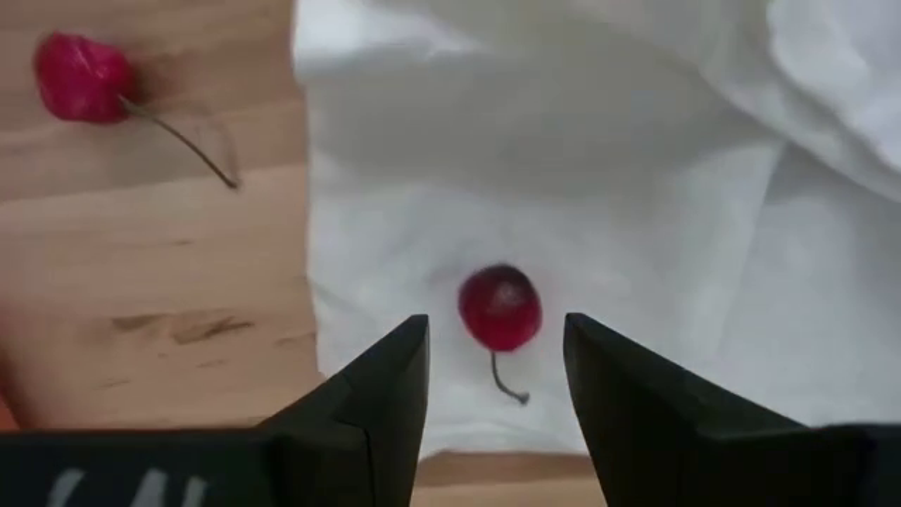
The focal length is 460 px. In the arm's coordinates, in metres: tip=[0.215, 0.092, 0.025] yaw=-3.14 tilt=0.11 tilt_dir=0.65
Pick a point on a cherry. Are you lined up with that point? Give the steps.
Cherry: pixel (499, 306)
Where the gripper would land: (504, 303)
Error right in the image ≈ -0.002 m
Error up in the image ≈ -0.001 m
Image right, in the arm's axes = (cos(yaw), sin(yaw)) = (cos(-3.14), sin(-3.14)) = (-1.000, -0.002)
Image up, in the arm's axes = (-sin(yaw), cos(yaw)) = (0.002, -1.000)
Move = error right * image right + error up * image up = -0.002 * (-1.000, -0.002) + (-0.001) * (0.002, -1.000) = (0.002, 0.001) m
Goal = tip + move = (0.215, 0.092) + (0.002, 0.001) = (0.217, 0.093) m
Length of the move = sqrt(0.002^2 + 0.001^2) = 0.002 m
Lined up (within 0.02 m)? 0.002 < 0.02, so yes
